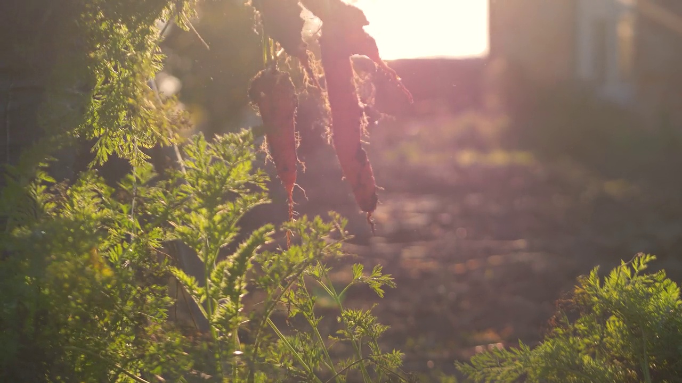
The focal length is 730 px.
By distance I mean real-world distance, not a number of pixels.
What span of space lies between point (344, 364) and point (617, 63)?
19957 mm

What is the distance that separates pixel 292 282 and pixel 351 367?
35cm

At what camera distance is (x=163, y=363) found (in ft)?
4.97

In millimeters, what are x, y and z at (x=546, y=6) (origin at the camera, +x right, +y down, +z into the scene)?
(6085, -5487, 21672)

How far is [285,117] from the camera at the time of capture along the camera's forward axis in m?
2.06

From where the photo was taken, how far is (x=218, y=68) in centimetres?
219

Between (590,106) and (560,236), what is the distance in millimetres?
9635

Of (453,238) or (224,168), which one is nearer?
(224,168)

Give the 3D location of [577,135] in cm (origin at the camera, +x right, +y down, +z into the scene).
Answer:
(506, -120, 1572)

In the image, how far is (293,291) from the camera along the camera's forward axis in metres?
2.02

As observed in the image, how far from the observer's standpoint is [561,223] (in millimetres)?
8633

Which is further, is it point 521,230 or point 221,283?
point 521,230

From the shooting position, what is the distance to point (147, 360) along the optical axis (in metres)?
1.53

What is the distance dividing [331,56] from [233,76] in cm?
34

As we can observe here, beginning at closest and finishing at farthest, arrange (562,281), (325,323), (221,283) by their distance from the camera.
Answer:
(221,283) → (325,323) → (562,281)

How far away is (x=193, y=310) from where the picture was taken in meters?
2.61

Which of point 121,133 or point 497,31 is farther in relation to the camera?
point 497,31

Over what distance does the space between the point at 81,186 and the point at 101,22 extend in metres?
0.43

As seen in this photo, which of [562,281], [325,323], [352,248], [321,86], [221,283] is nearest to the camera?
[221,283]

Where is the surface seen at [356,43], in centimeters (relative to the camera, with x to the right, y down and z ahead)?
(4, -42, 207)

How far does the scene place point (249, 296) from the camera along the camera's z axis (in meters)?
4.46

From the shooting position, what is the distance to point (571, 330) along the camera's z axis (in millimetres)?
1929

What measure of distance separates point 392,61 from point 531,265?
14.9ft
